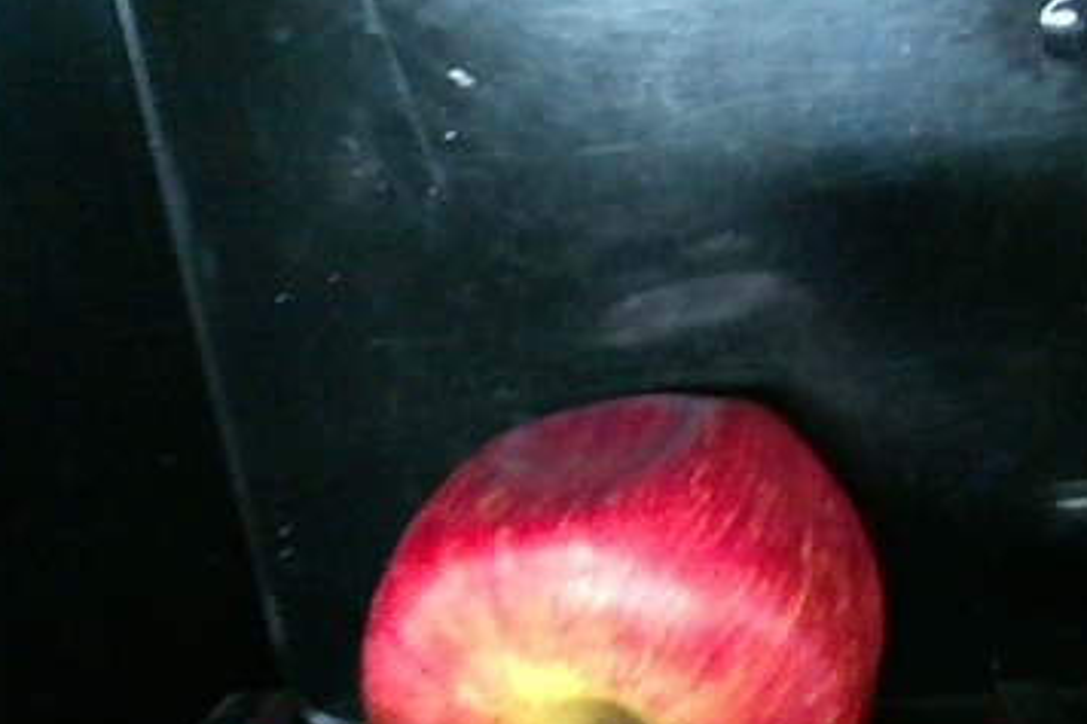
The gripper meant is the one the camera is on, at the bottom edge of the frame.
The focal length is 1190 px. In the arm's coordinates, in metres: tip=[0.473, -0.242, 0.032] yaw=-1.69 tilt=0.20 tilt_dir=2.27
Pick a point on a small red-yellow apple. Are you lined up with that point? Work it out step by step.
Small red-yellow apple: at (624, 713)
Where the gripper would land: (649, 714)
Error right in the image ≈ 0.002 m
Error up in the image ≈ 0.014 m
Image right, in the arm's axes = (cos(yaw), sin(yaw)) = (cos(-1.69), sin(-1.69)) = (-0.119, -0.993)
Image up, in the arm's axes = (-sin(yaw), cos(yaw)) = (0.993, -0.119)
Move = error right × image right + error up × image up = 0.002 × (-0.119, -0.993) + 0.014 × (0.993, -0.119) = (0.014, -0.004) m
Goal = tip + move = (0.473, -0.242) + (0.014, -0.004) = (0.487, -0.246) m
Length of the move = √(0.014² + (-0.004)²) = 0.015 m
Lined up (within 0.02 m)? 0.015 < 0.02, so yes
